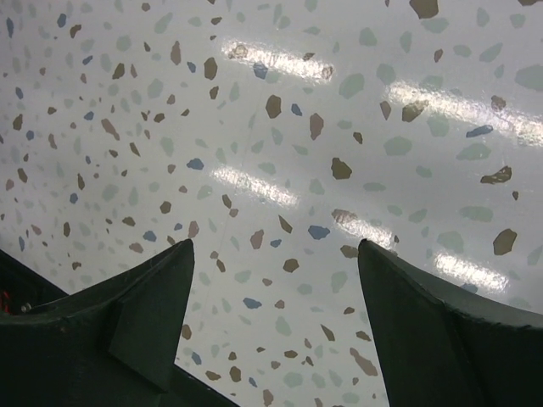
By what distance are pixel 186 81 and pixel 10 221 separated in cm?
35.2

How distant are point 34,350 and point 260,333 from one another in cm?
29.6

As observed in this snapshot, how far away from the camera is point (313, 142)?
27.4 cm

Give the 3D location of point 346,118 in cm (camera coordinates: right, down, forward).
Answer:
(5.3, -7.1, 26.0)

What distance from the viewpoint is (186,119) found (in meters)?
0.32

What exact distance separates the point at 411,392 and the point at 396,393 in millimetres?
14

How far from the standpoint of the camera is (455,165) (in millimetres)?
237

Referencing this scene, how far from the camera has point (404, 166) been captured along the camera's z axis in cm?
25.0

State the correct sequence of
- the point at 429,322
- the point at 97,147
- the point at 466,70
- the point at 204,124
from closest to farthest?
the point at 429,322, the point at 466,70, the point at 204,124, the point at 97,147

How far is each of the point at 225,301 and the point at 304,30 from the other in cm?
25.8

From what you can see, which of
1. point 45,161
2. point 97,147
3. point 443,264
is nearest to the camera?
point 443,264

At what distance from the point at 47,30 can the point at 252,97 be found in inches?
10.55

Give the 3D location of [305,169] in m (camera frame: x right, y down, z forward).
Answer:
(0.023, -0.033, 0.281)

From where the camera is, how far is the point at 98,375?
71 millimetres

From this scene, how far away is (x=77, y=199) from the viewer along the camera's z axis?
0.40 m

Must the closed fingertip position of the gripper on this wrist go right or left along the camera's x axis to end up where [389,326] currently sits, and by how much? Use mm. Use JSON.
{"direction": "right", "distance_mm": 38}

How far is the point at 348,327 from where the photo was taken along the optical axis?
0.960 ft

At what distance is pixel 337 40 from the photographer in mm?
252

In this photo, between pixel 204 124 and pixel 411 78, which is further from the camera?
pixel 204 124

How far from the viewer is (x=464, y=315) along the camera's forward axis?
0.07 metres

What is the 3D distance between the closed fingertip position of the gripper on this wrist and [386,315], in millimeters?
57

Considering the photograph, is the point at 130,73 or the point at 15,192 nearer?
the point at 130,73

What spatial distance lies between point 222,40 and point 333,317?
262mm

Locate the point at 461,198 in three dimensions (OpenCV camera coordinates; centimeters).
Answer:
(13.2, -0.7, 24.0)

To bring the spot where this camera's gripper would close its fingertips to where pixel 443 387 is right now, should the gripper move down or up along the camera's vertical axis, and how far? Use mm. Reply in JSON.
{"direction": "down", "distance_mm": 22}

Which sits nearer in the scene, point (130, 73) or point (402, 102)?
point (402, 102)

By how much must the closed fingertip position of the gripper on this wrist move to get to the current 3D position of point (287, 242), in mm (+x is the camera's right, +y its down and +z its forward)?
(9, 12, 151)
